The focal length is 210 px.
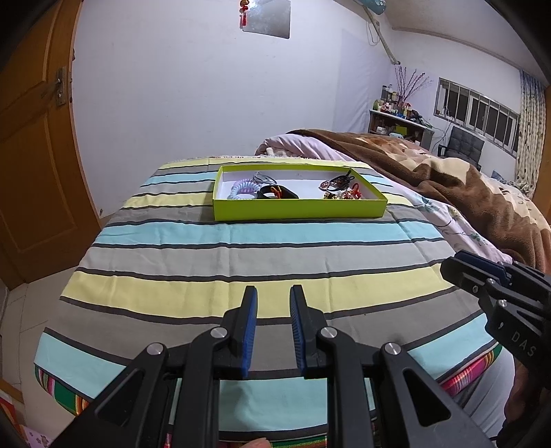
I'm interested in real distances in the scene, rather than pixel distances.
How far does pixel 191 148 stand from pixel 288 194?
1.135 m

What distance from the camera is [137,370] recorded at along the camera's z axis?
0.051 meters

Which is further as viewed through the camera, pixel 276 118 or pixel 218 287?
pixel 276 118

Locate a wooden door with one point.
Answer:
(31,155)

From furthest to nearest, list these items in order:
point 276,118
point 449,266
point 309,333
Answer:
1. point 276,118
2. point 449,266
3. point 309,333

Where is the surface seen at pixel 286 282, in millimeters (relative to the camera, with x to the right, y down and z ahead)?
(14, 46, 214)

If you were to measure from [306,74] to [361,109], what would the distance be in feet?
3.006

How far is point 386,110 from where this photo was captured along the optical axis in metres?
1.924

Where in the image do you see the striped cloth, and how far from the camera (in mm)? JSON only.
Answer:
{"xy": [241, 262], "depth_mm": 233}

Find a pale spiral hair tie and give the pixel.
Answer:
[243,189]

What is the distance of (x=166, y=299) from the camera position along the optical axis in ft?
0.604

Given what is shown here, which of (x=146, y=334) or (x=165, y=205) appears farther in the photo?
(x=165, y=205)

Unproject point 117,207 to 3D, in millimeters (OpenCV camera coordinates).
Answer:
(-985, -187, 1081)

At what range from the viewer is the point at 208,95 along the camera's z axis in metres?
1.052

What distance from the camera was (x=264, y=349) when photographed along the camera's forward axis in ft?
0.502

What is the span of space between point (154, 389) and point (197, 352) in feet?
0.072

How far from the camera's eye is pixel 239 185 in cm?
34.8

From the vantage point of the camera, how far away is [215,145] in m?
1.278

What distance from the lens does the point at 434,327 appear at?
160 millimetres

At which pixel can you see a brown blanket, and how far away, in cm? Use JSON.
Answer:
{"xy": [430, 172], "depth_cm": 61.5}

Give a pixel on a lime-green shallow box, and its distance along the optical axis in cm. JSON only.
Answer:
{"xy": [300, 209], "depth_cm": 29.5}

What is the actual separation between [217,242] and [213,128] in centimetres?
121.9
